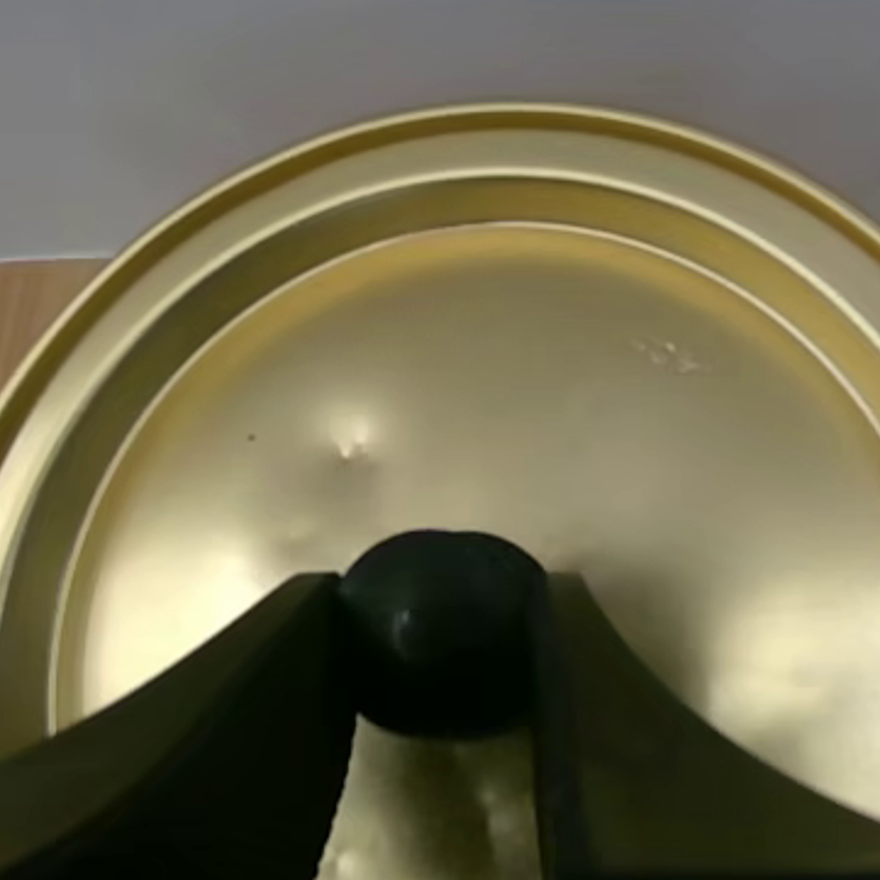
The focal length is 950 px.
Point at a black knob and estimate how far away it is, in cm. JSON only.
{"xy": [442, 632], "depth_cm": 11.6}
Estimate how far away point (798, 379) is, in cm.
15.8
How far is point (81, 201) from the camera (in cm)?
24.9
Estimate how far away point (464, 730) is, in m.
0.119
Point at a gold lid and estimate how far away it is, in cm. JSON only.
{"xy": [720, 422], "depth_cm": 15.8}
